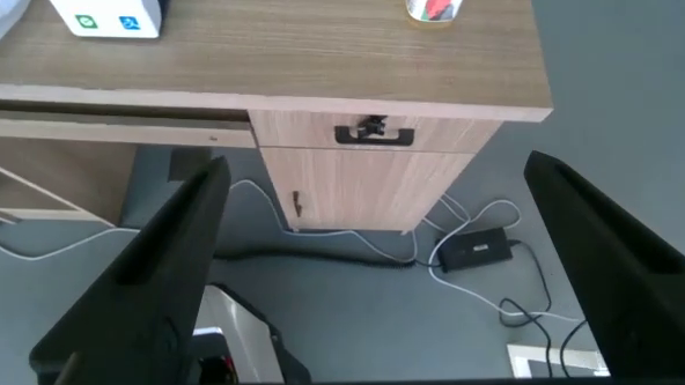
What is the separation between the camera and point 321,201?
2.535 ft

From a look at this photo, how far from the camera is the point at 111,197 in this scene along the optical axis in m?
1.014

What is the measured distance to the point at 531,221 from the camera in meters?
1.164

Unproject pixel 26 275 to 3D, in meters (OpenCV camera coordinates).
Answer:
(-0.852, 0.225, 1.014)

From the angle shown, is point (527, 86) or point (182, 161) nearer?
point (527, 86)

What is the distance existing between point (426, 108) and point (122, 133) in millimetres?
403

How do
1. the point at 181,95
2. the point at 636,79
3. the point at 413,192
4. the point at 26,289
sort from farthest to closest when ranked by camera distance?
the point at 636,79 → the point at 26,289 → the point at 413,192 → the point at 181,95

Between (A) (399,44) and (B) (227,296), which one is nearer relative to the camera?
(A) (399,44)

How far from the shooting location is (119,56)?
41.4 centimetres

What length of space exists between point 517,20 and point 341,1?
222 millimetres

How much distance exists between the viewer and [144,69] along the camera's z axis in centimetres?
40.8

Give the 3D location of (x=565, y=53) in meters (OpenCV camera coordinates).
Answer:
(0.852, -0.532, 1.415)

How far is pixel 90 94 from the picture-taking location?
1.322 feet

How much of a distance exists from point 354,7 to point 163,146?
2.935ft

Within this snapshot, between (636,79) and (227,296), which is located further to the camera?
(636,79)

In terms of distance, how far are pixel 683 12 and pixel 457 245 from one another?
4.868 ft

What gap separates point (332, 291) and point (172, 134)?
672 millimetres

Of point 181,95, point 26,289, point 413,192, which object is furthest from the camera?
point 26,289

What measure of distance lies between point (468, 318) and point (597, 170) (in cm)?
68.6

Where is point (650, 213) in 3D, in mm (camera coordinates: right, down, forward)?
(987, 67, 1190)

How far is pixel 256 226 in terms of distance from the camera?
1.072 metres

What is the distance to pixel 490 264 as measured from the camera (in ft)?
3.609

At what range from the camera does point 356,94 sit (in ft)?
1.345
